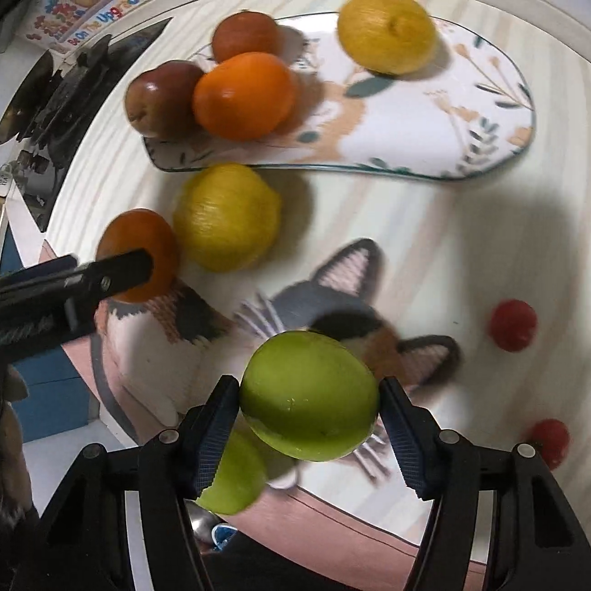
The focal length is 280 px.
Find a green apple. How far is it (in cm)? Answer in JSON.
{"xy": [308, 397], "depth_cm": 9.6}
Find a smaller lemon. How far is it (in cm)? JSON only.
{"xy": [227, 212], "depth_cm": 11.7}
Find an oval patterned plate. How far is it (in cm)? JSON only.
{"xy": [452, 120], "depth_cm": 12.3}
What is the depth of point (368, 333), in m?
0.147
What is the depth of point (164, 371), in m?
0.187
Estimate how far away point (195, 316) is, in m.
0.178
